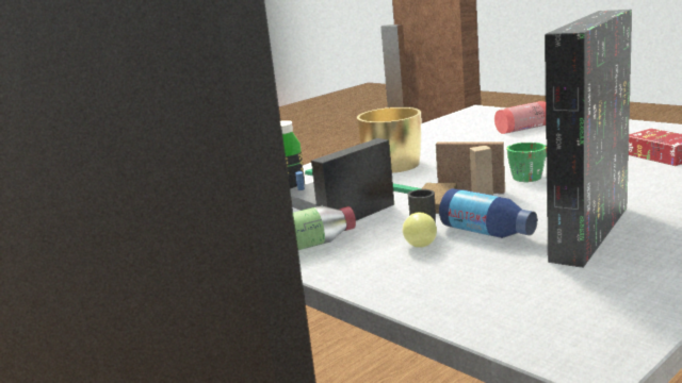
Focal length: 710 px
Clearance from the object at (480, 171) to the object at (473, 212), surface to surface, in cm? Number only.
7.0
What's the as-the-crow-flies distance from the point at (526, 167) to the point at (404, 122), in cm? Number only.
21.4
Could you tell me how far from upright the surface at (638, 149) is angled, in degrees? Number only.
0
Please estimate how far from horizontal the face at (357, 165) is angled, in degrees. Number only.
90
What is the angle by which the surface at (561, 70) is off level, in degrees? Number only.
90
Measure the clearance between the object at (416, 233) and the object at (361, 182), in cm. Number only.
11.2
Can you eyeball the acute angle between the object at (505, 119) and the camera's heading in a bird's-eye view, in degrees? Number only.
71
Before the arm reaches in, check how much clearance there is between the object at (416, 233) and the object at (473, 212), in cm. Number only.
2.9
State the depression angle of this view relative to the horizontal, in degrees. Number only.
18
